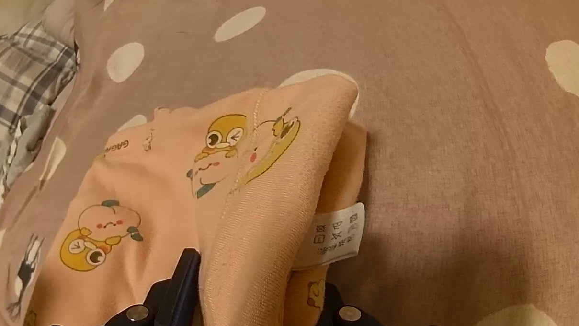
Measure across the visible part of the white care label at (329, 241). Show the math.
Real size ≈ 1.7 cm
Endpoints: (321, 214), (335, 261)
Apparent size = √((335 - 321)² + (261 - 214)²) = 49 px
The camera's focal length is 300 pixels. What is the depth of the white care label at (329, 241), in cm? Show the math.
Distance from the camera = focal length × real size / apparent size = 300 × 1.7 / 49 = 10.4 cm
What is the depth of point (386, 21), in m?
0.17
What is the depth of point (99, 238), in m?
0.14
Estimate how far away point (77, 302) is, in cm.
11.5
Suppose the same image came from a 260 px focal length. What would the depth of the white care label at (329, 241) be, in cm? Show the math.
Distance from the camera = focal length × real size / apparent size = 260 × 1.7 / 49 = 9.0 cm
